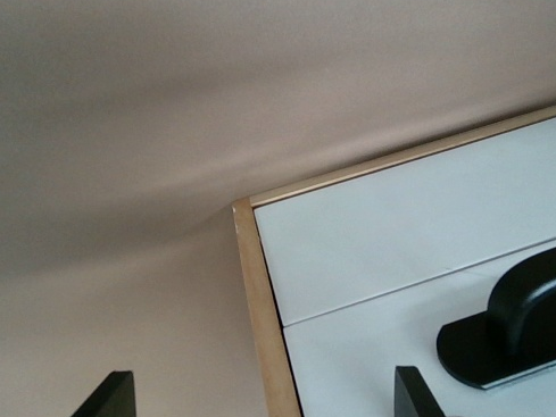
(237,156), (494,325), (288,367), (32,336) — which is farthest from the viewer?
(32,336)

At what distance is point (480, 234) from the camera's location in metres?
0.221

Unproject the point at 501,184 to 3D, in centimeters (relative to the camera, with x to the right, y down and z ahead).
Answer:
(12.8, -1.4, 24.6)

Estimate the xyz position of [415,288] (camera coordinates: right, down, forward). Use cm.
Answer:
(6.5, 3.7, 20.4)

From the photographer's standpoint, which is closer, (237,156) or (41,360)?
(237,156)

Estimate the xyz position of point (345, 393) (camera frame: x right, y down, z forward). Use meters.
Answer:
(0.026, 0.073, 0.172)

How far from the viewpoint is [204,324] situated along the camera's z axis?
33.0 cm

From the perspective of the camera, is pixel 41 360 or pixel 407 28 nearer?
pixel 407 28

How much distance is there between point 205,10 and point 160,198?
110 mm

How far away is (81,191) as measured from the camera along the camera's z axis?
0.256 metres

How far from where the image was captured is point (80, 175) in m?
0.250

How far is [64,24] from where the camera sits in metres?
0.210

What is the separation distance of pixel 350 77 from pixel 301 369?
160 mm

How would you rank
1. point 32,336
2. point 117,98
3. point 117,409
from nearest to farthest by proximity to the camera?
point 117,409 → point 117,98 → point 32,336

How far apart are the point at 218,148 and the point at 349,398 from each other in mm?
153

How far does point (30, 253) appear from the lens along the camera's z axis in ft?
0.889

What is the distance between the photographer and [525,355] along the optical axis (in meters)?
0.161

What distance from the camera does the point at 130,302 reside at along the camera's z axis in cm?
30.6

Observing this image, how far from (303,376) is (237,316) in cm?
15.7

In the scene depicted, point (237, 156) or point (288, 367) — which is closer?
point (288, 367)

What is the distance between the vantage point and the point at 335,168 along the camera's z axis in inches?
11.10

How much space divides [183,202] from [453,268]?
159 millimetres

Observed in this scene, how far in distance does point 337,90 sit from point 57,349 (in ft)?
0.855
